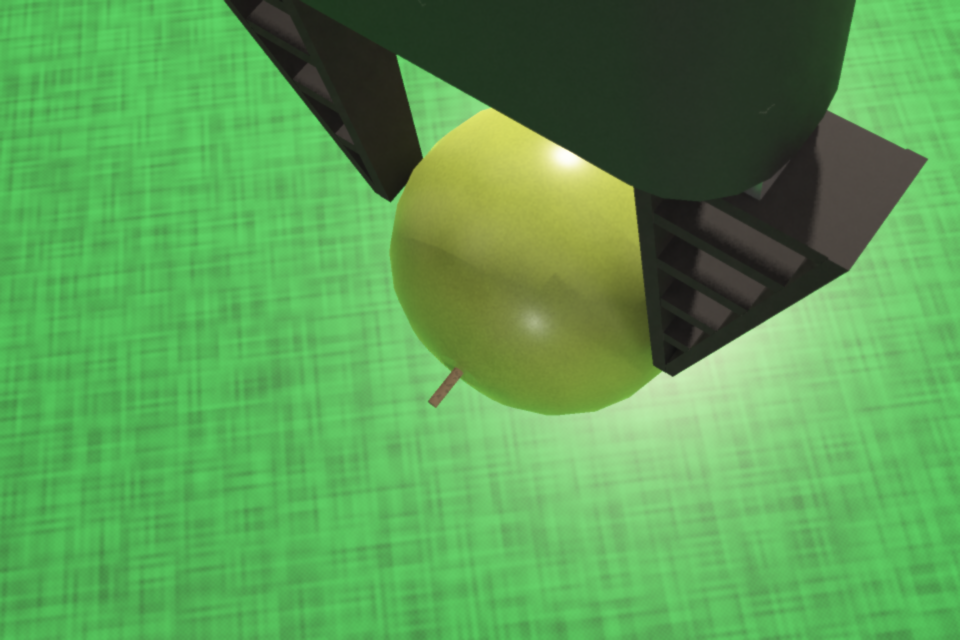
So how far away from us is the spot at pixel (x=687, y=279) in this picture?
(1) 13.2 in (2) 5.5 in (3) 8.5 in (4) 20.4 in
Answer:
(3) 8.5 in
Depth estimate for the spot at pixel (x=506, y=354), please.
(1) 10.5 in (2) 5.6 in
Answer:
(1) 10.5 in
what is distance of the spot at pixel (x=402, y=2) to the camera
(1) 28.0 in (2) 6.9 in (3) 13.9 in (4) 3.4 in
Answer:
(2) 6.9 in
